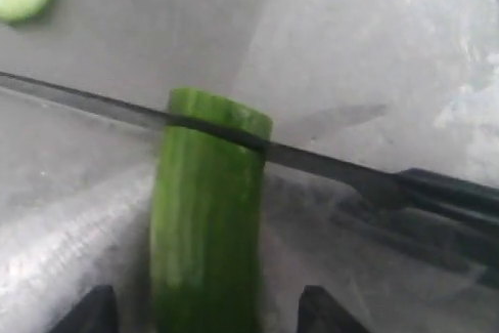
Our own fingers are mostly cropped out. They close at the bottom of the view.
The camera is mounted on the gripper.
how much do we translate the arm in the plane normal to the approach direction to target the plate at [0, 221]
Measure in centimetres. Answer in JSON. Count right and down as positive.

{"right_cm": -4.9, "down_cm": -2.3}

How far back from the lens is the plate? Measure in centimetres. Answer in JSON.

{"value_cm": 11.9}

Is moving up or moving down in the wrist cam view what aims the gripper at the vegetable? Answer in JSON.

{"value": "up"}

